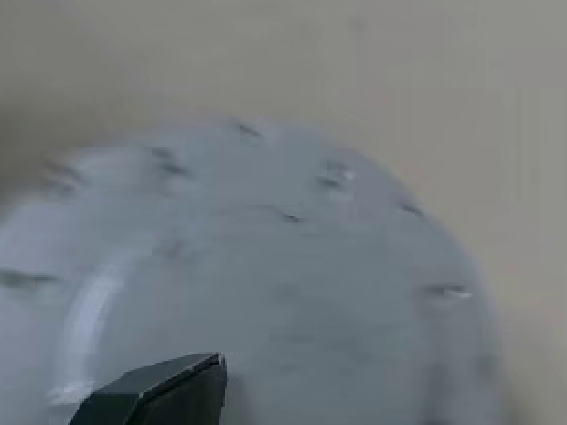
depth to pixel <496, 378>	0.126m
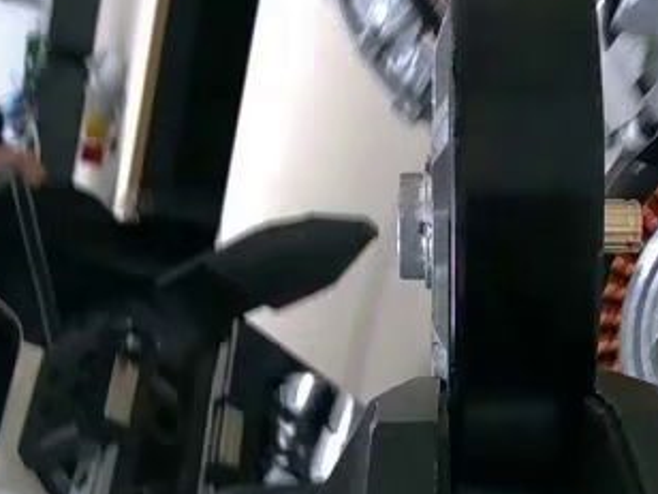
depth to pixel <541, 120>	0.080m
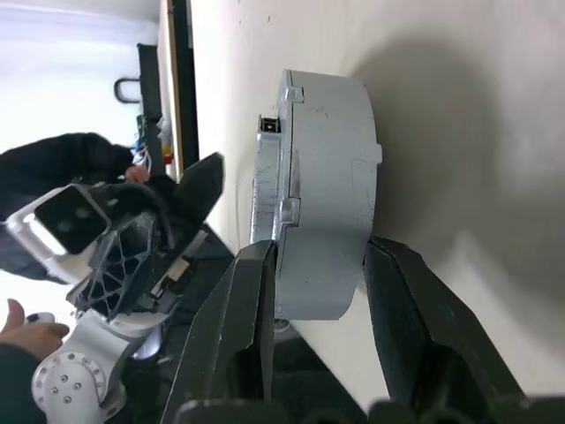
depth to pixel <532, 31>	0.077m
